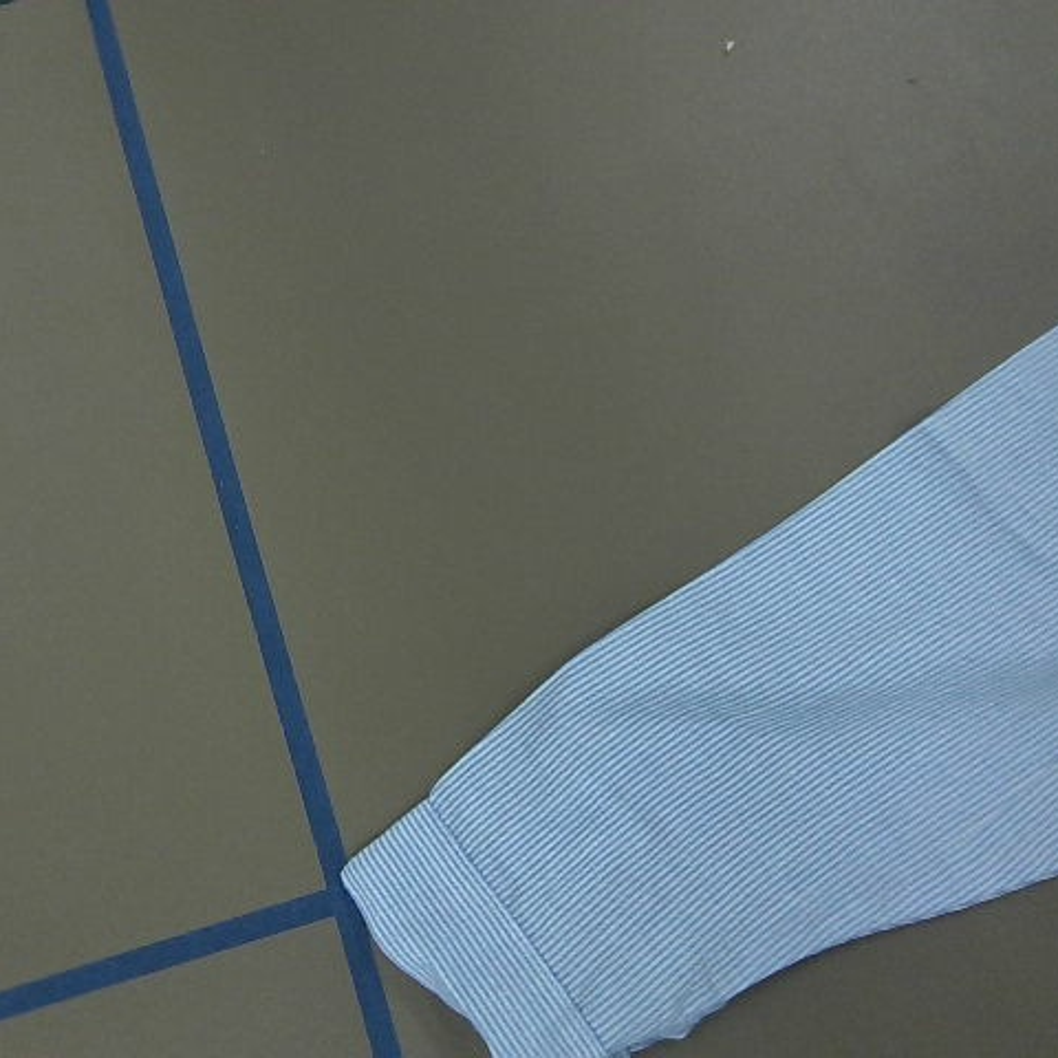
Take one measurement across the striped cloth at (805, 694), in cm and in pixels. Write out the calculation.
True size ~ 14.7 cm
Endpoints: (718, 567), (952, 909)
Size in pixels = sqrt((952 - 718)**2 + (909 - 567)**2) = 414 px
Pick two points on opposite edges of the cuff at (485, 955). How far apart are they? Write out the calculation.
True size ~ 3.6 cm
Endpoints: (437, 992), (519, 929)
Size in pixels = sqrt((519 - 437)**2 + (992 - 929)**2) = 103 px
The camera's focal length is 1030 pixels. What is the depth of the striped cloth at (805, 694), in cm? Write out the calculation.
Depth = focal length * true size / size in pixels = 1030 * 14.7 / 414 = 36.6 cm
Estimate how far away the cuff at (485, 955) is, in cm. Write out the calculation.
Depth = focal length * true size / size in pixels = 1030 * 3.6 / 103 = 36.0 cm
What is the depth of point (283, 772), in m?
0.389
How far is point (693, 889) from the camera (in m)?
0.370
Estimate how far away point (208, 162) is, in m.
0.432
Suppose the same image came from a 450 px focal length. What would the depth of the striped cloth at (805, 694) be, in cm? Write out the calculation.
Depth = focal length * true size / size in pixels = 450 * 14.7 / 414 = 16.0 cm
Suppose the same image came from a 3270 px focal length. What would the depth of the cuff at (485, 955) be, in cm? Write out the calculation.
Depth = focal length * true size / size in pixels = 3270 * 3.6 / 103 = 114.3 cm
